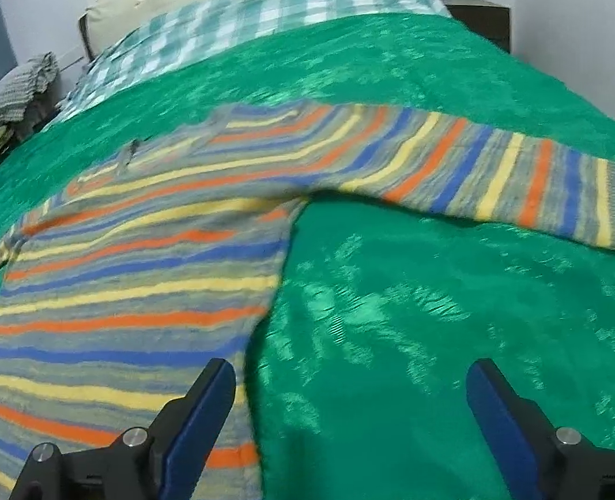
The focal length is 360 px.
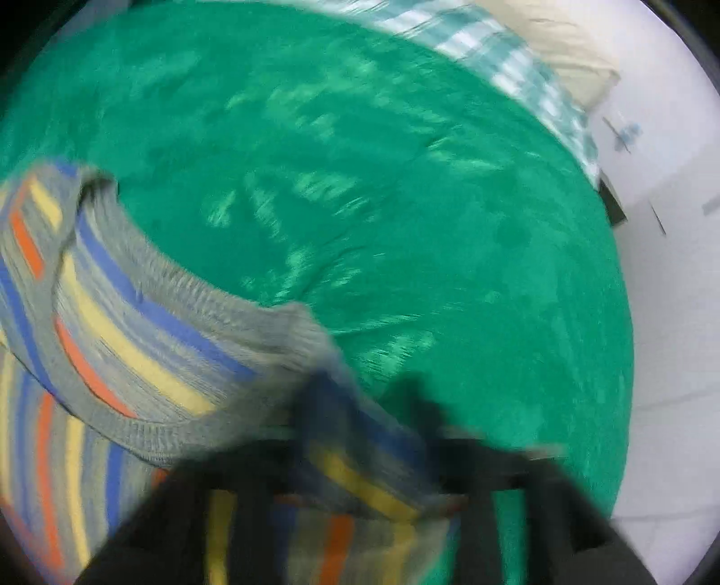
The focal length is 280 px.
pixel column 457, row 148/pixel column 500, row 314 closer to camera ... pixel column 500, row 314
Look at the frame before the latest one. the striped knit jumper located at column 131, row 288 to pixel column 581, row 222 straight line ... 11.6 inches
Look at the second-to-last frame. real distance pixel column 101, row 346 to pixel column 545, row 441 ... 9.1 inches
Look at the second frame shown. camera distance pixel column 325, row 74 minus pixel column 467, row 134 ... -1.7 inches
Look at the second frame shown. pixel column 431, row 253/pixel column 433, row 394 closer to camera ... pixel column 433, row 394
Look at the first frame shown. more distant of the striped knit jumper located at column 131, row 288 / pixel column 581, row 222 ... the striped knit jumper located at column 131, row 288
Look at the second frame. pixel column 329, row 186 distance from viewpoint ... 4.9 inches
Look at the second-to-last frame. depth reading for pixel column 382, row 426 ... 5.3 inches
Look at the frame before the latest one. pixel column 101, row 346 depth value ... 7.7 inches
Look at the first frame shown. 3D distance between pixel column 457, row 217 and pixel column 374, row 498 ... 6.3 inches
